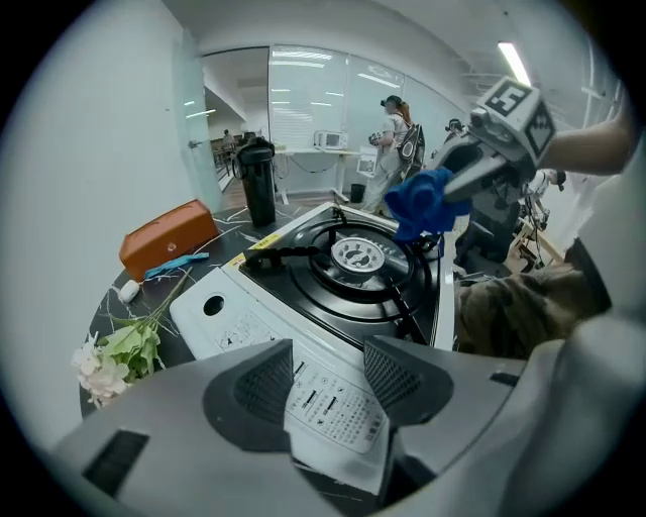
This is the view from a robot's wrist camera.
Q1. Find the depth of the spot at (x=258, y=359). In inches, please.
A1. Maybe 2.8 in.

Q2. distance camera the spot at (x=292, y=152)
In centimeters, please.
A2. Its depth is about 169.6 cm.

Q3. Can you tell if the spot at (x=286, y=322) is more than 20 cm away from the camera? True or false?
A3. false

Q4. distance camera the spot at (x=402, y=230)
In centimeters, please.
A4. It's 20.1 cm away.

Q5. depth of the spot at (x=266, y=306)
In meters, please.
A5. The spot at (x=266, y=306) sits about 0.130 m away.

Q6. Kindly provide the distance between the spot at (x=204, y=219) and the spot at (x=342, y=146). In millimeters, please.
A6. ~2253 mm

